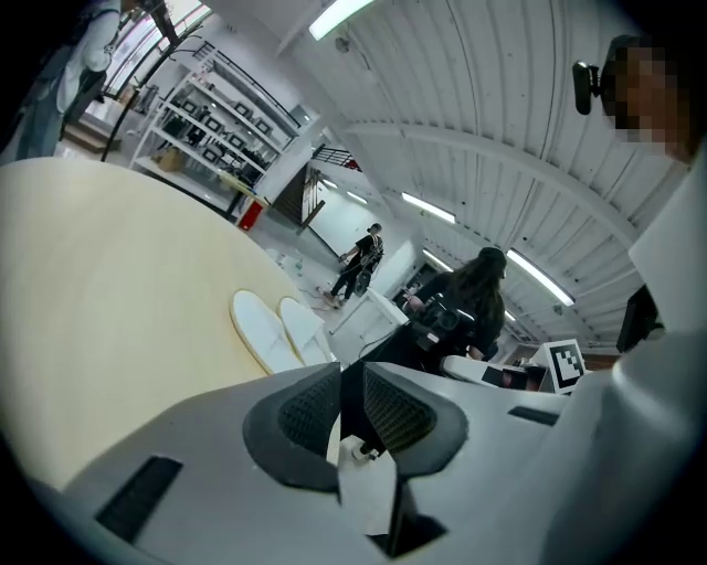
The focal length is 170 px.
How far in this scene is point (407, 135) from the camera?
1.879 m

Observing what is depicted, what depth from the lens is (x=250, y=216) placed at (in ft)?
8.308

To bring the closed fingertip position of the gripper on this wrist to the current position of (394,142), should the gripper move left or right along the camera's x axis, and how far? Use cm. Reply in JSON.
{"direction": "right", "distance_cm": 70.9}

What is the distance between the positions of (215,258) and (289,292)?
0.851ft

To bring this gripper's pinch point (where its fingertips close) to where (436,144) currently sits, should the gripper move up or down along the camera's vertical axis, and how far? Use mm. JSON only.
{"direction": "up", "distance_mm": 2073}

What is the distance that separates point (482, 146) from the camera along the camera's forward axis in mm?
1234

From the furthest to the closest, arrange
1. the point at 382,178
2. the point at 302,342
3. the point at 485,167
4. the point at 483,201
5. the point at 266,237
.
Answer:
the point at 382,178 → the point at 266,237 → the point at 483,201 → the point at 485,167 → the point at 302,342

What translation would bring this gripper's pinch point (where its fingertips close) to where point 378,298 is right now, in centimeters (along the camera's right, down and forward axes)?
(24.9, 13.6, 178.0)

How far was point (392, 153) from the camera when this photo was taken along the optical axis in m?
2.860

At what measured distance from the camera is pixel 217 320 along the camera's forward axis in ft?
0.873

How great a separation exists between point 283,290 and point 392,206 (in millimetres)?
5113

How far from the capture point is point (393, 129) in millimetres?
1998

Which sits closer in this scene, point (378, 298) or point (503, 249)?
point (378, 298)

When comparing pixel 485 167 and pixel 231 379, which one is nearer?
pixel 231 379

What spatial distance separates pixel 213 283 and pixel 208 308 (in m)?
0.088

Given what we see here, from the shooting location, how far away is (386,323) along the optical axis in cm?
188.3

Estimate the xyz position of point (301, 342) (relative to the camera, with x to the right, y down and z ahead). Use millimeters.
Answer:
(-131, 146, 376)

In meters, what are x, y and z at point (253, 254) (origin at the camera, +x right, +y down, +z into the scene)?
(-0.393, -0.107, 0.578)

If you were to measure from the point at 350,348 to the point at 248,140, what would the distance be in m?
3.522

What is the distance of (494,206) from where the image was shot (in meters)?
2.027

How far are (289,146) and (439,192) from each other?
3.004m

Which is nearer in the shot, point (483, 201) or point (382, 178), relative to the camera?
point (483, 201)

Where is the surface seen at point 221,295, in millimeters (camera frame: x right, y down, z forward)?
(-306, 30, 320)

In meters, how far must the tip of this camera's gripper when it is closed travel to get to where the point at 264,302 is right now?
0.388

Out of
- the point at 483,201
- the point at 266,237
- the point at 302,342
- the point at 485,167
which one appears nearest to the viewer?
the point at 302,342

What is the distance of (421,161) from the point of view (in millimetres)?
2491

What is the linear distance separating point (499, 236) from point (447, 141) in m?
1.965
